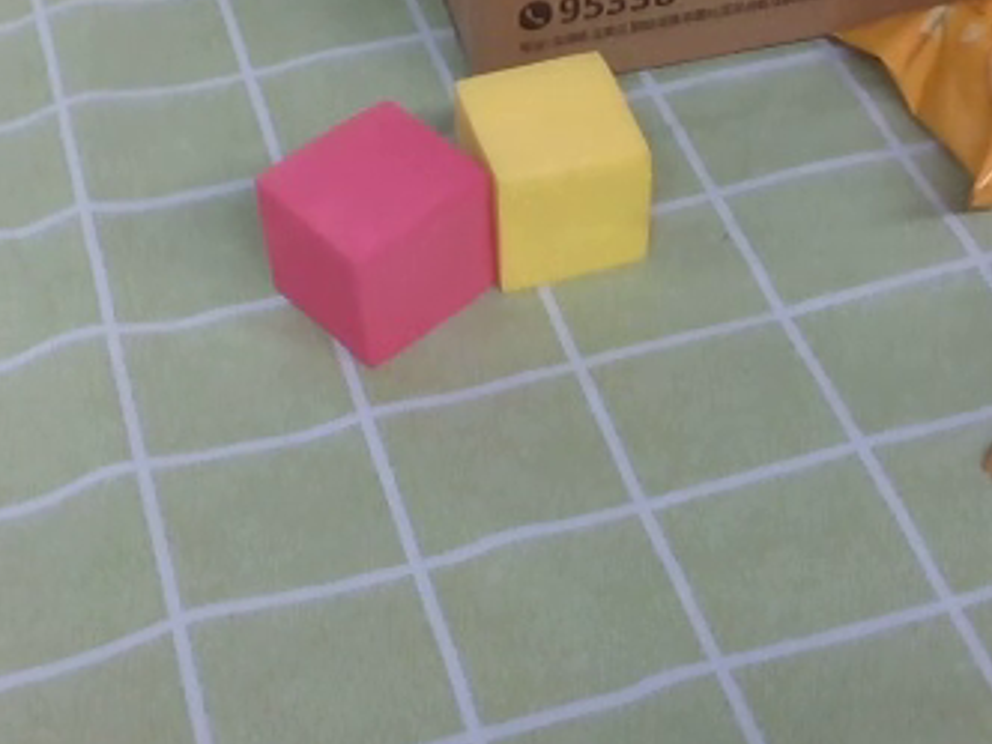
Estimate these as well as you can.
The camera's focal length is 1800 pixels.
If the picture were reflected across its vertical centre line, is the pink cube at [380, 216] then to the right or left of the yellow cube at [551, 126]? -> Right.
An instruction says 'move ___ from the yellow cube at [551, 126] to reach the pink cube at [380, 216]' in the camera's view. Which word would make it wrong, left or right? -> Right.
